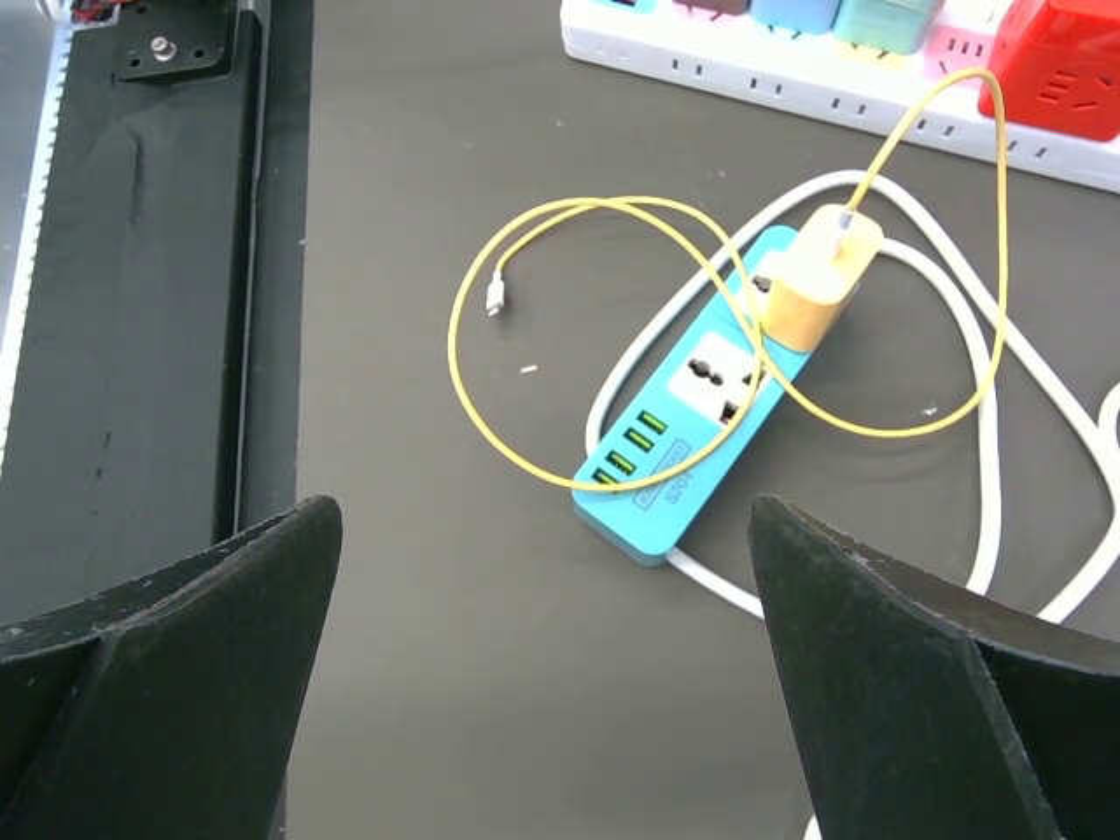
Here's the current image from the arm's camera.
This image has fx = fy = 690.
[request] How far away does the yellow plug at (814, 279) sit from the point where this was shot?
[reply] around 25.2 centimeters
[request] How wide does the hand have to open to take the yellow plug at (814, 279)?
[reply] around 2.9 centimeters
